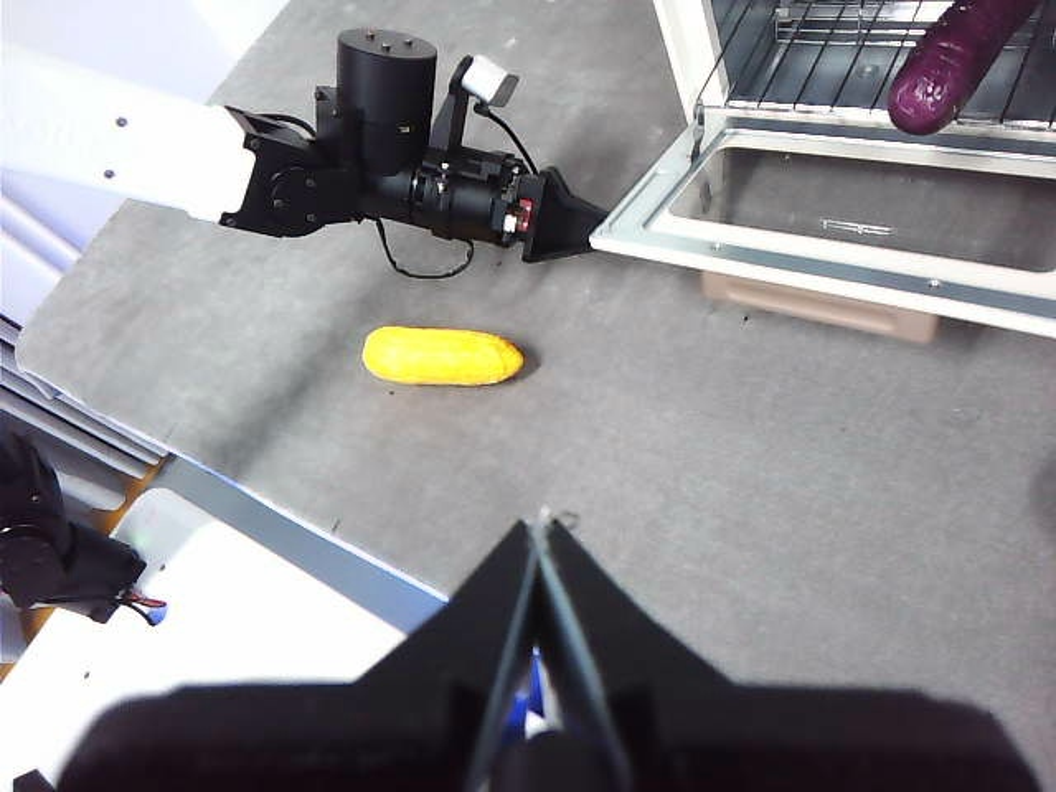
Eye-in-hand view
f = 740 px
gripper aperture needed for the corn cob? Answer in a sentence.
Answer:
The true width of the corn cob is 4.1 cm.
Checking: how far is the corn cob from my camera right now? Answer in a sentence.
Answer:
In camera coordinates, the corn cob has a depth of 53.6 cm.
